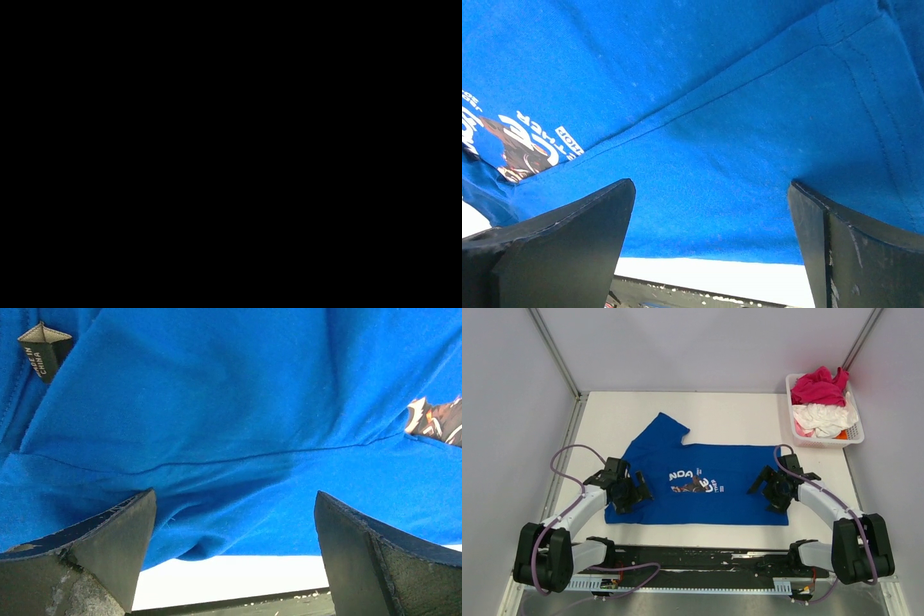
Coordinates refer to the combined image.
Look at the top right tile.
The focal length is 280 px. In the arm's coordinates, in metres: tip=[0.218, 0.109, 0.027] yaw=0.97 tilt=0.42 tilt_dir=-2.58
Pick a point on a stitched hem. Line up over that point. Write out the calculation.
Stitched hem: at (897, 148)
Spot straight below the gripper: (723, 167)
Error right in the image ≈ 0.078 m
Error up in the image ≈ 0.039 m
Image right, in the arm's axes = (cos(yaw), sin(yaw)) = (cos(0.97), sin(0.97)) = (0.565, 0.825)
Image up, in the arm's axes = (-sin(yaw), cos(yaw)) = (-0.825, 0.565)
Move = error right · image right + error up · image up = 0.078 · (0.565, 0.825) + 0.039 · (-0.825, 0.565) = (0.012, 0.086) m
New position = tip + move = (0.218, 0.109) + (0.012, 0.086) = (0.230, 0.195) m
Length of the move = √(0.012² + 0.086²) = 0.087 m
Already lined up (within 0.02 m)? 0.087 ≥ 0.02, so no
